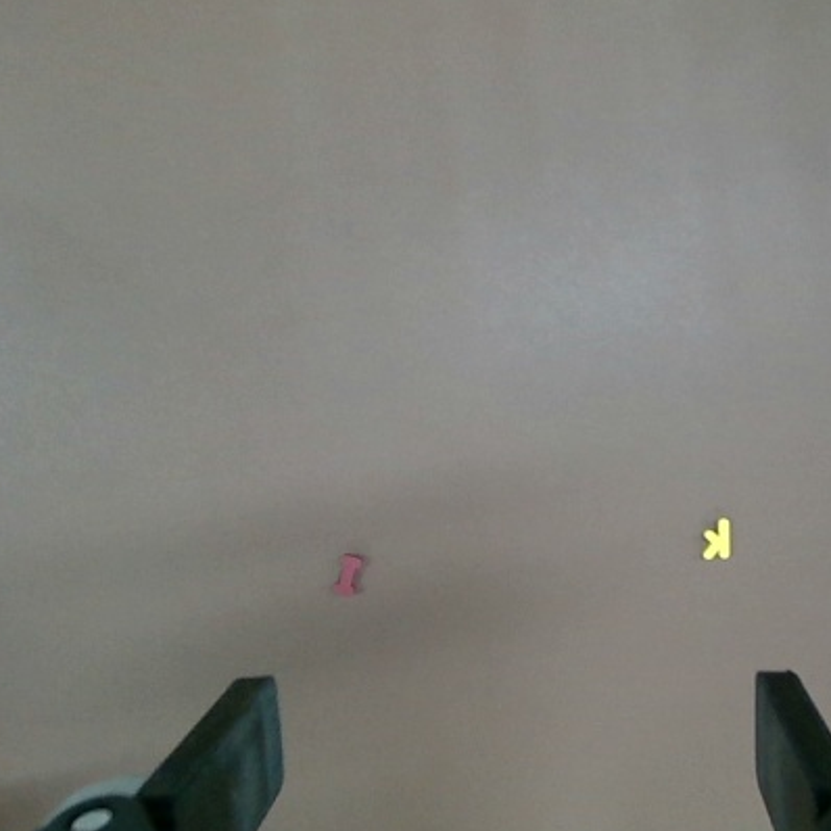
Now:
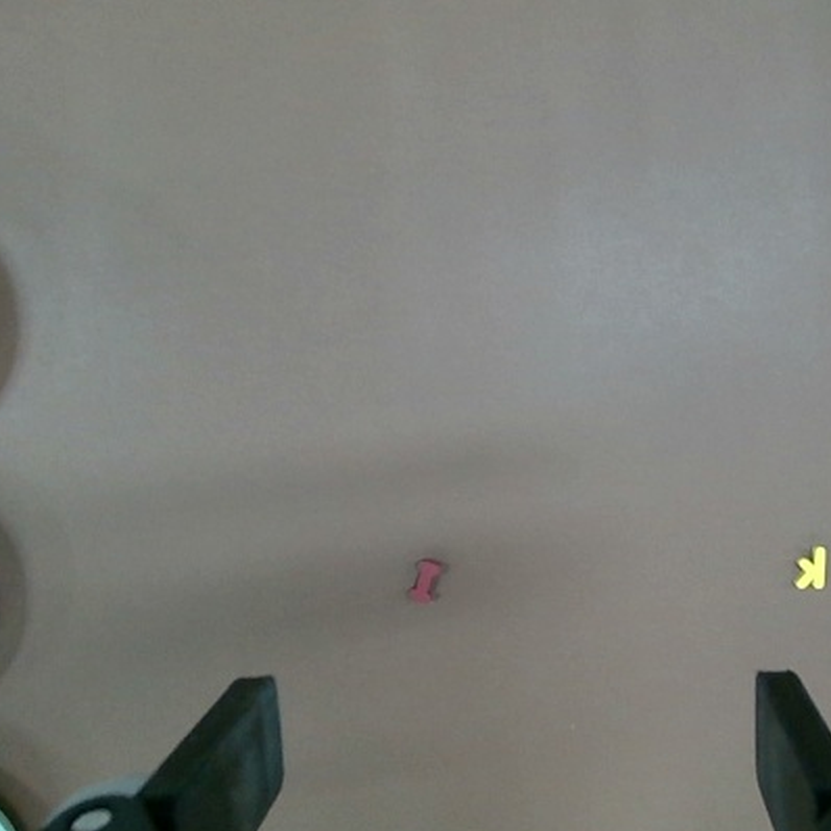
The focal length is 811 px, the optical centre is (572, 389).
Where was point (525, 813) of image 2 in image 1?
[459, 793]
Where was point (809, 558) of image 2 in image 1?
[714, 530]
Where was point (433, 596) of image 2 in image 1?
[357, 589]
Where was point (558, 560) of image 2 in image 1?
[476, 547]
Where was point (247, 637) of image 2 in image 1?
[177, 642]
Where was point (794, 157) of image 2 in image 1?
[677, 154]
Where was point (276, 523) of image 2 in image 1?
[200, 527]
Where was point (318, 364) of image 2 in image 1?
[233, 371]
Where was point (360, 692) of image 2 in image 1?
[291, 687]
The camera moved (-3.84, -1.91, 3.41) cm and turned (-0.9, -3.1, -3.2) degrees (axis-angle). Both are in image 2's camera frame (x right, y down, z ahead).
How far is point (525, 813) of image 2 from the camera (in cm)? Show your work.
In image 1: (459, 793)
Lens distortion: small
Without the rotation = (459, 793) rotated by (0.9, 3.1, 3.2) degrees = (482, 769)
Disparity in y = 769 - 813 = -44 px
Pixels from centre = 769 - 389 = 380 px
Depth = (focal length × move down - pixels from centre × move ahead) / disparity = (811 × (-1.91) - 380 × 3.41) / (-44) = (-1549.01 - 1295.8) / (-44) = -2844.81 / (-44) = 64.7 cm
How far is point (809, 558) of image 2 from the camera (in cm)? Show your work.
In image 1: (714, 530)
Lens distortion: small
Without the rotation = (714, 530) rotated by (0.9, 3.1, 3.2) degrees = (751, 527)
Disparity in x = 751 - 809 = -58 px
Pixels from centre = 751 - 572 = 179 px
Depth = (focal length × move right - pixels from centre × move ahead) / disparity = (811 × (-3.84) - 179 × 3.41) / (-58) = (-3114.24 - 610.39) / (-58) = -3724.63 / (-58) = 64.2 cm
